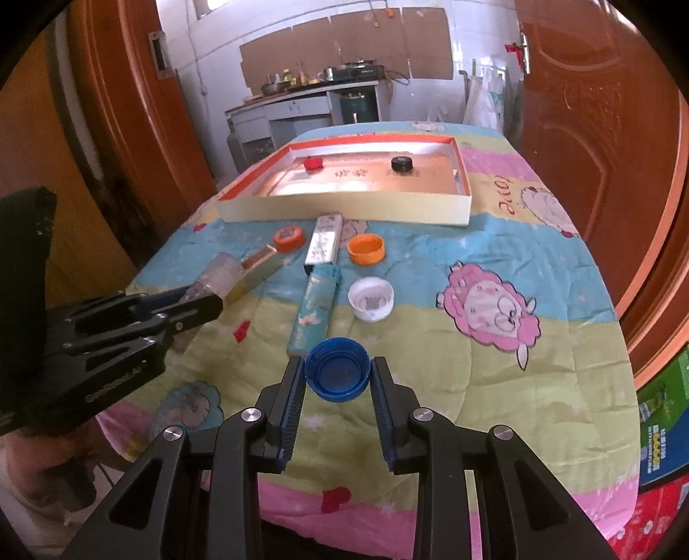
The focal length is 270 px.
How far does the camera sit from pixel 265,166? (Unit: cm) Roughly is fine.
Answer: 39
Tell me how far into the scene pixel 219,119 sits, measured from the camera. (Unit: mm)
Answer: 2132
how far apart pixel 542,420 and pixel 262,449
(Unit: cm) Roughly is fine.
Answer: 15
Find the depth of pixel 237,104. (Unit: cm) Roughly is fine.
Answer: 198
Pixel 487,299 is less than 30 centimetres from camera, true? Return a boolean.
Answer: true
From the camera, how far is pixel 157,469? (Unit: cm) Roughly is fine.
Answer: 5
